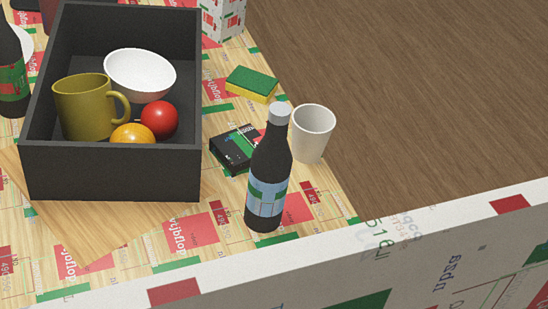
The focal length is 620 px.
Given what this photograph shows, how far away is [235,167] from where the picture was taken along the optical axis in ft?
3.353

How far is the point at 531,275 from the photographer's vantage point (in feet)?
1.708

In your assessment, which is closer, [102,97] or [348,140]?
[102,97]

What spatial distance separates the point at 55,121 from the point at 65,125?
11.0 centimetres

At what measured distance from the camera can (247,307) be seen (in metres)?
0.376

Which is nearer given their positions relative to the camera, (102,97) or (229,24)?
(102,97)

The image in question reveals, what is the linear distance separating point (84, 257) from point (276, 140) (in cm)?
32.8

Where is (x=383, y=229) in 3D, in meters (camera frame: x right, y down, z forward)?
(0.070, 0.047, 0.395)

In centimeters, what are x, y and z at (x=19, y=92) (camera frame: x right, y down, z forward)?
(-43.0, -10.5, 104.2)

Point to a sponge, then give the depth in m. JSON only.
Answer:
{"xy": [252, 84], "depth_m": 1.174}

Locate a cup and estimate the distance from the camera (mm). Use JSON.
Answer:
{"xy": [306, 141], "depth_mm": 1030}

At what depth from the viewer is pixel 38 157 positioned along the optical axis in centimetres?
89.0

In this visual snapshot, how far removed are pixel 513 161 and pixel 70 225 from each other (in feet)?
6.593

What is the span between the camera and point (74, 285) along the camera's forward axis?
2.817ft

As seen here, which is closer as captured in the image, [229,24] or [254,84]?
[254,84]

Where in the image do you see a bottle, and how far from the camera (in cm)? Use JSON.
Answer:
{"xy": [3, 58], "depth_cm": 98.4}

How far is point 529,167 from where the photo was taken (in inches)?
97.41

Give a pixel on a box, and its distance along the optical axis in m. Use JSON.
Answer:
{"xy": [235, 148], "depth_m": 1.045}

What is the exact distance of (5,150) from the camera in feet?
3.344

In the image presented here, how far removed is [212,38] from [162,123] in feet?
1.122

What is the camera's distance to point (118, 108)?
1119 millimetres
